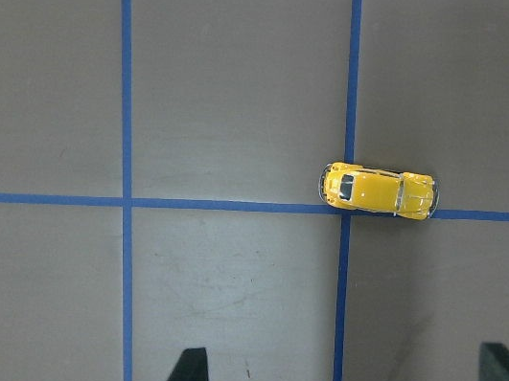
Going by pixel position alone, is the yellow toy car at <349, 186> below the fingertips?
No

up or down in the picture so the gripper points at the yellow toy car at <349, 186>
Up

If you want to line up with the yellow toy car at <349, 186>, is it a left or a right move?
Right

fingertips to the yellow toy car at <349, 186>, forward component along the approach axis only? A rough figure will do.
299 millimetres

